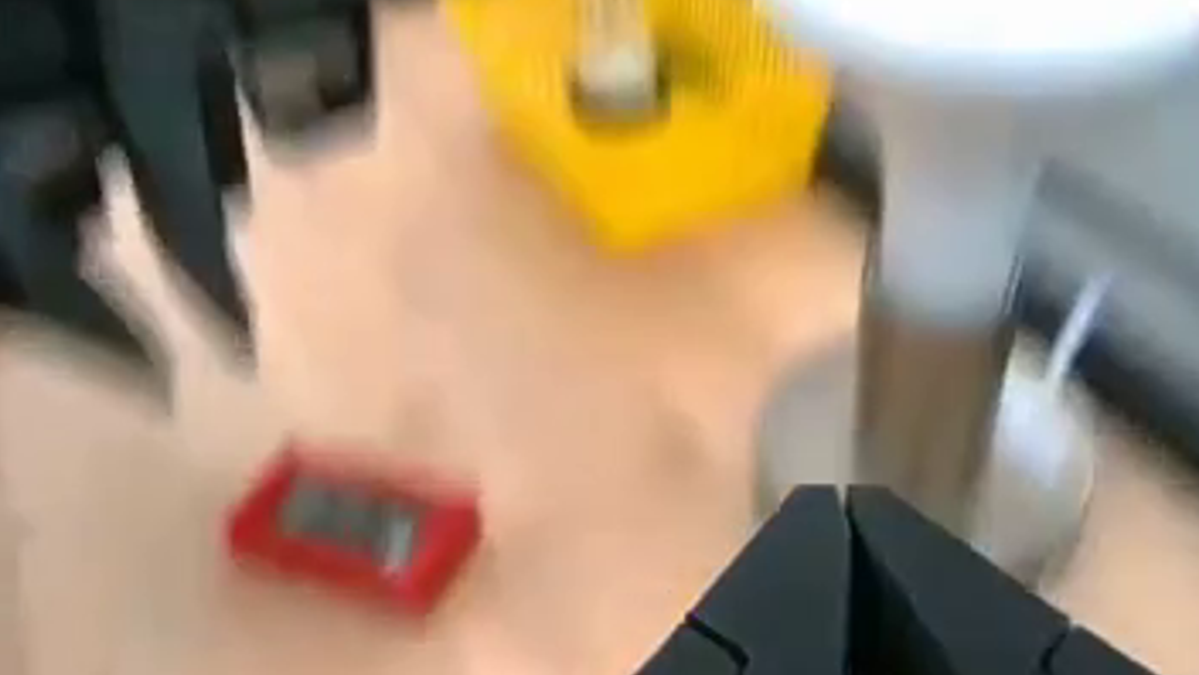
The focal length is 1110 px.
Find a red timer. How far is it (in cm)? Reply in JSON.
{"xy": [359, 526], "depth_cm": 30.3}
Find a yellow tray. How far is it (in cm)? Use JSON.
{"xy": [669, 175], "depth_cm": 40.7}
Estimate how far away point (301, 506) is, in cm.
30.8
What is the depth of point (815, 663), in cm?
6.9
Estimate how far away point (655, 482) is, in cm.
33.2
